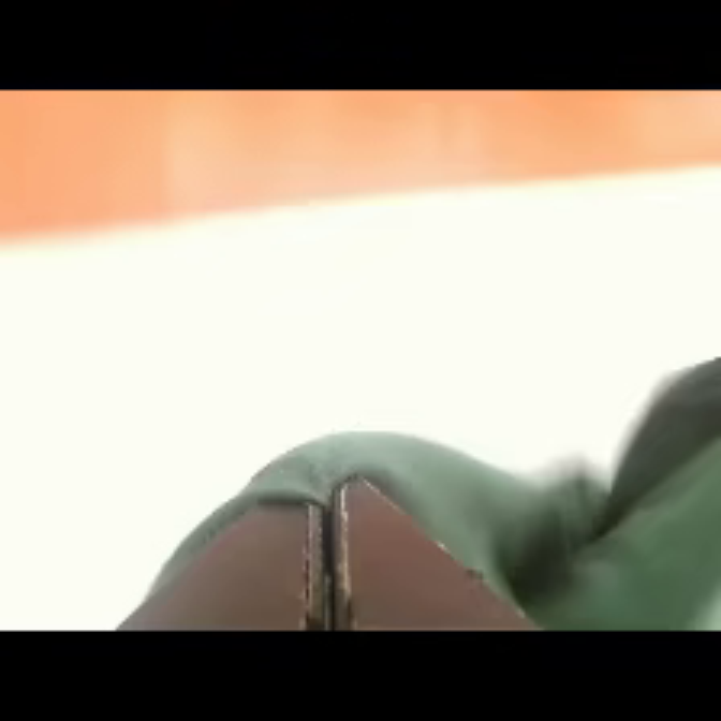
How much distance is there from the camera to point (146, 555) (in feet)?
1.758
